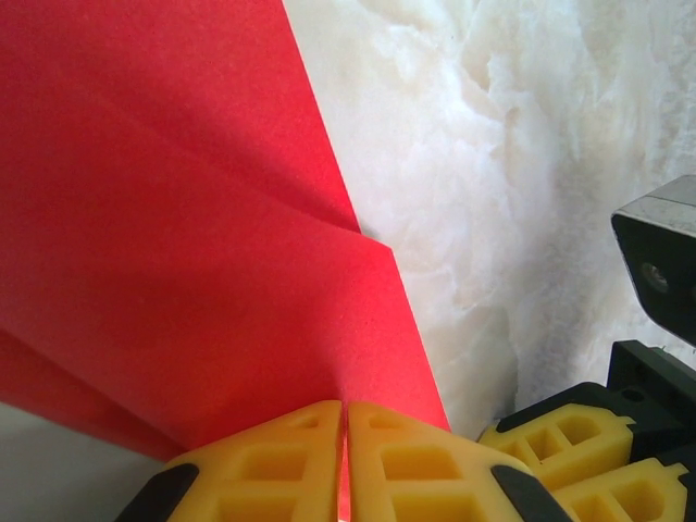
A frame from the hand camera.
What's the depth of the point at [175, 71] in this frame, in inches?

roughly 2.4 in

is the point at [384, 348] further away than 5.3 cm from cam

yes

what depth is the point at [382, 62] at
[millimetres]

roughly 87 mm

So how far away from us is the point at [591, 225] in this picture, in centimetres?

roughly 18.1 cm

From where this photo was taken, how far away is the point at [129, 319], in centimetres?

roughly 6.2 cm

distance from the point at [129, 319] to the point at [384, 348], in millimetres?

roughly 57 mm

